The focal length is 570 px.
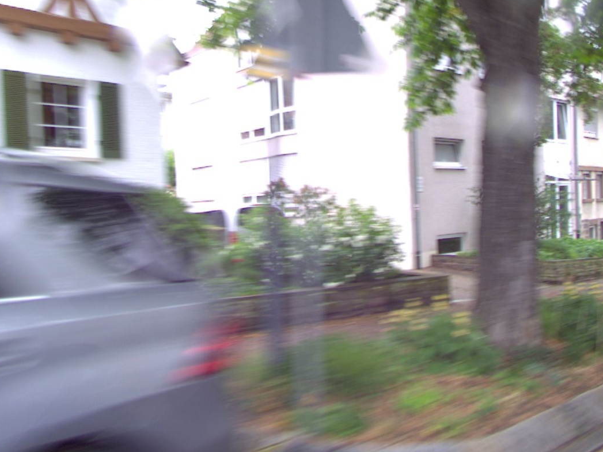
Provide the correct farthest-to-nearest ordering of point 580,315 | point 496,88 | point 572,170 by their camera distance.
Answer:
point 572,170
point 580,315
point 496,88

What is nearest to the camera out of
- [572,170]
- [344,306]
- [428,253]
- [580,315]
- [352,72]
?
[352,72]

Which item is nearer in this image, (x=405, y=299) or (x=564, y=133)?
(x=405, y=299)

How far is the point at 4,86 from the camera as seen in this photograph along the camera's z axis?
8725 mm

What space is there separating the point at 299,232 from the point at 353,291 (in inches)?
78.9

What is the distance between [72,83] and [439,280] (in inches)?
285

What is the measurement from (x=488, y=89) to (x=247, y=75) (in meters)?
3.23

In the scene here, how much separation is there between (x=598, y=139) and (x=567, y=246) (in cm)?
1171

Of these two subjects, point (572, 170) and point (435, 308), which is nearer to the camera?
point (435, 308)

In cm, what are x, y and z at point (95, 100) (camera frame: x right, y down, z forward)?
(-359, -211, 981)

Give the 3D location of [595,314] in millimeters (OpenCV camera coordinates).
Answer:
(3138, 913, 6239)

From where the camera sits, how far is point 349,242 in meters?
8.95

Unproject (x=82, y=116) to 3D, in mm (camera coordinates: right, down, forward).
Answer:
(-3891, -1875, 10005)

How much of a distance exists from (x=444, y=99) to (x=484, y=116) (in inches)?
234

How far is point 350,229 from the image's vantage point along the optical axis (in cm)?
1077

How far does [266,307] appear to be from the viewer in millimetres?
7722

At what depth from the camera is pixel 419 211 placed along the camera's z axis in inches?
612

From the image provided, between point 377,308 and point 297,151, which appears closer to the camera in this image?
point 377,308

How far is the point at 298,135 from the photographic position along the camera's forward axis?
62.0 ft

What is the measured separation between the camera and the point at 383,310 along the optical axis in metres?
9.31

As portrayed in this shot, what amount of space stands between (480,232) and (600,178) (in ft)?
72.1

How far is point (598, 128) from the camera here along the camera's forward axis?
79.9 ft

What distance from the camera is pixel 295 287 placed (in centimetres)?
869
